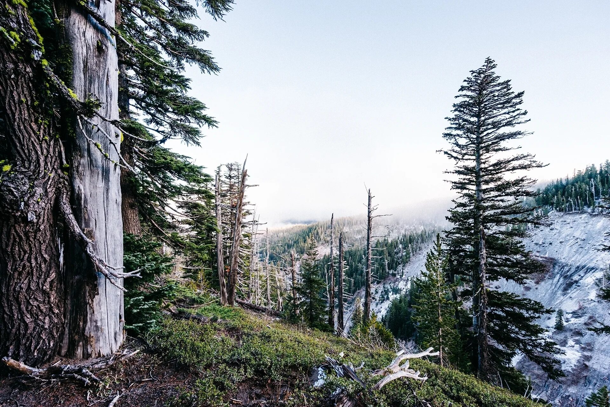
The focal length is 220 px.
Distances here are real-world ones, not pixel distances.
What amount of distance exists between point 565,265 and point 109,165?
76877 mm

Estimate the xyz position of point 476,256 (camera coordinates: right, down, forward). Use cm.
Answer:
(948, 295, 1240)

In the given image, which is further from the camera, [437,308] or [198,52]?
[437,308]

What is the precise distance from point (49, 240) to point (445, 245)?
17238mm

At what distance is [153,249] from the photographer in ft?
16.5

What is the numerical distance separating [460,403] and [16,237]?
7.36 meters

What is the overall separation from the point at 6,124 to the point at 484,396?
8971 millimetres

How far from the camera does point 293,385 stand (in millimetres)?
3604

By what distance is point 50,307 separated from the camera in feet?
9.69

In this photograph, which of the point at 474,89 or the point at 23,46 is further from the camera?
the point at 474,89

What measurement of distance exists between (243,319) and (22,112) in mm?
8319

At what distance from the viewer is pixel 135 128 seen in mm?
5367

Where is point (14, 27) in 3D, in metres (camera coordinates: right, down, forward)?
(-3.29, -1.99, 2.53)

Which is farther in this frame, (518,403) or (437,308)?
(437,308)

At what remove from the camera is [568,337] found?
110ft

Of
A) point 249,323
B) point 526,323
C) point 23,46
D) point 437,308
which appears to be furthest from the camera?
point 437,308

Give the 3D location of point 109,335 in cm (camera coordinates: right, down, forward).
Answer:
(-289, 195, 331)

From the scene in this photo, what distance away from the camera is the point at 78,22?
325 cm

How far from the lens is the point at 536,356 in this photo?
1070 centimetres

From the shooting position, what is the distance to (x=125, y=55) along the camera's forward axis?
5.18m

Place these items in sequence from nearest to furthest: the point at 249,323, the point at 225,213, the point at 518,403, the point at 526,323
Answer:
1. the point at 518,403
2. the point at 249,323
3. the point at 526,323
4. the point at 225,213

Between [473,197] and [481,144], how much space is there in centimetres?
299

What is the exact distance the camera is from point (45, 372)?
2.74m
